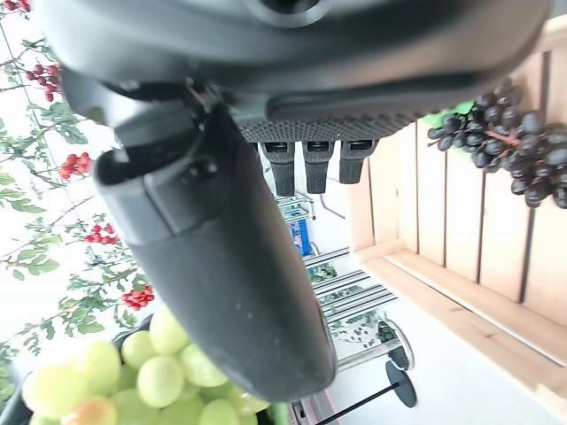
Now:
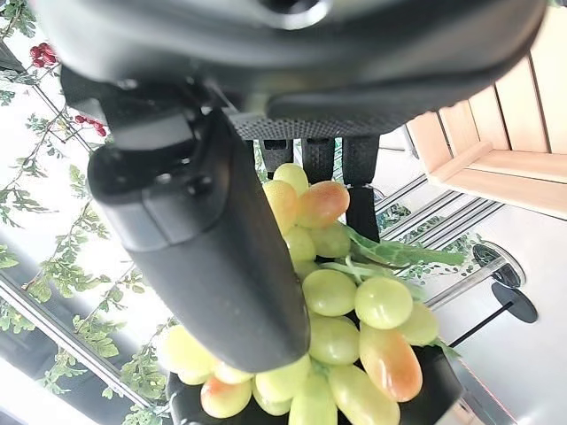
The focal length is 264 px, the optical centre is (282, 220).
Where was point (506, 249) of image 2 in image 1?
[403, 332]
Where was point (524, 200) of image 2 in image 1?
[416, 302]
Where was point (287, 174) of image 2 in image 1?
hidden
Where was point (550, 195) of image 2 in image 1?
[436, 304]
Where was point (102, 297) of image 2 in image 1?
out of view
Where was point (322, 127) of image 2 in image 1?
on the gripper
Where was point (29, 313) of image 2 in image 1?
out of view
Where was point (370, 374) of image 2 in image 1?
out of view
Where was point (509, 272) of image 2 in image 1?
[402, 354]
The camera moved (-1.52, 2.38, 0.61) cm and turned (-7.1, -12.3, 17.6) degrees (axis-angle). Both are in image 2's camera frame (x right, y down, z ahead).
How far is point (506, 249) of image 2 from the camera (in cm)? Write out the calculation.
Match in image 1: (403, 332)
Lens distortion: small
Without the rotation = (403, 332) rotated by (7.1, 12.3, -17.6) degrees = (501, 254)
Disparity in x = 501 - 506 = -5 px, too small to triangulate
Depth by eye: about 121.3 cm
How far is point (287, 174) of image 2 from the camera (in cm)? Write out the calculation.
Match in image 1: hidden, so can't triangulate
Depth by eye: about 13.7 cm
